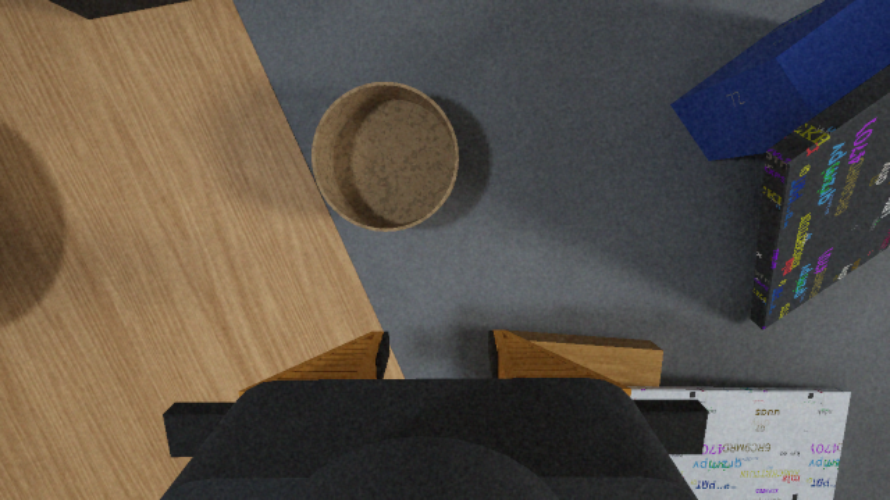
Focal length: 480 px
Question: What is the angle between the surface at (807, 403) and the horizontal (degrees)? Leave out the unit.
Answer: 9

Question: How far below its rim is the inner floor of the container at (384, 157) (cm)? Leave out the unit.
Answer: 2.5

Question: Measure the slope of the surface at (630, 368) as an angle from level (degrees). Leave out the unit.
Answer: 0

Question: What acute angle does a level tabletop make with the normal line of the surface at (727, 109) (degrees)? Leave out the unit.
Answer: 0

